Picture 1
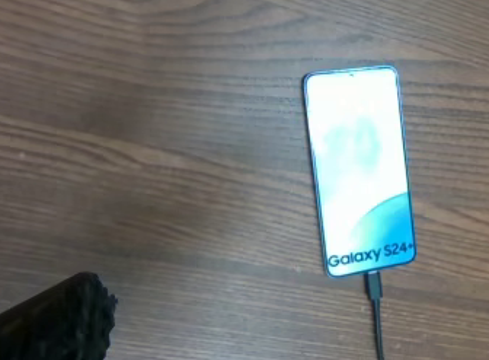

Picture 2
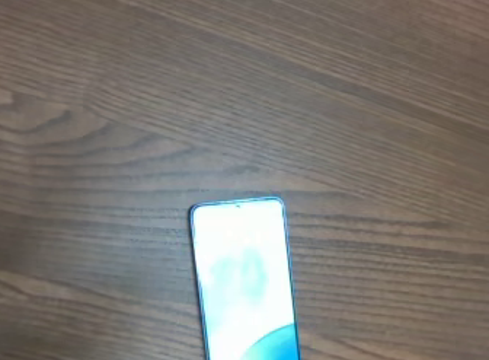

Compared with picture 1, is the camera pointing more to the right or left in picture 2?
right
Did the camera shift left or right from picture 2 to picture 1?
left
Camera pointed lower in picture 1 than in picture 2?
yes
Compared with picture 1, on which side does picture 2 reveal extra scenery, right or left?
right
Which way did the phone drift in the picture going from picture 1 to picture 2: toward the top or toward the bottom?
toward the bottom
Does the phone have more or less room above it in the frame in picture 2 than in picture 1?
more
